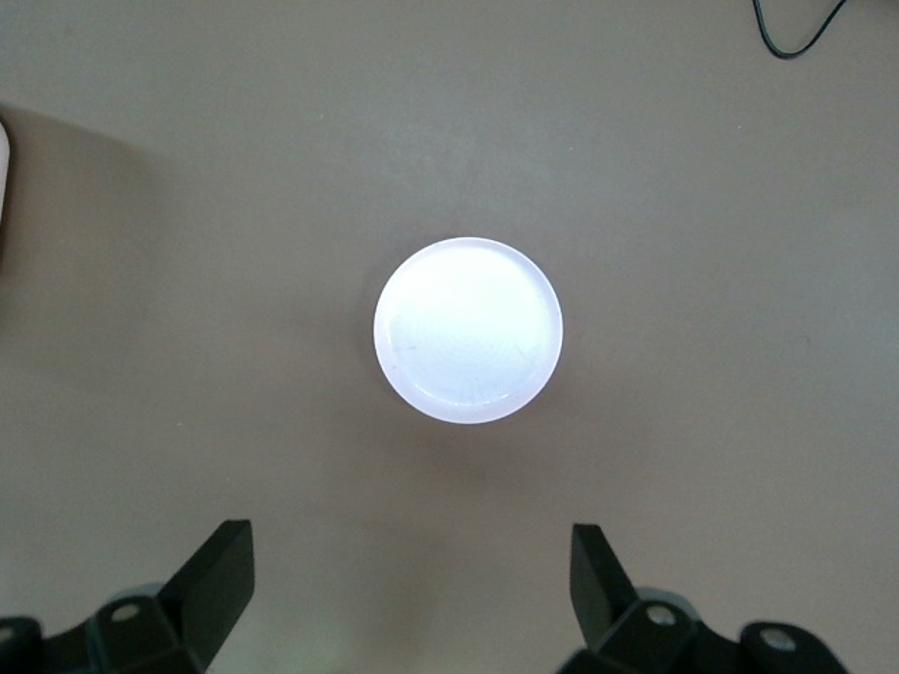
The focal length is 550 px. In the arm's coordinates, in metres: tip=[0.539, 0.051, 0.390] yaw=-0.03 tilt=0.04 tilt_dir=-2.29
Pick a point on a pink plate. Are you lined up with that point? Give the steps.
Pink plate: pixel (469, 330)
Spot straight below the gripper: (449, 341)
Gap right in the image ≈ 0.022 m
Gap up in the image ≈ 0.011 m
Image right, in the arm's axes = (cos(yaw), sin(yaw)) = (cos(-0.03), sin(-0.03)) = (1.000, -0.030)
Image up, in the arm's axes = (-sin(yaw), cos(yaw)) = (0.030, 1.000)
Move = gap right × image right + gap up × image up = 0.022 × (1.000, -0.030) + 0.011 × (0.030, 1.000) = (0.022, 0.010) m
New position = tip + move = (0.539, 0.051) + (0.022, 0.010) = (0.561, 0.061) m
Distance to move = √(0.022² + 0.010²) = 0.024 m
Lined up (within 0.02 m)? 0.024 ≥ 0.02, so no
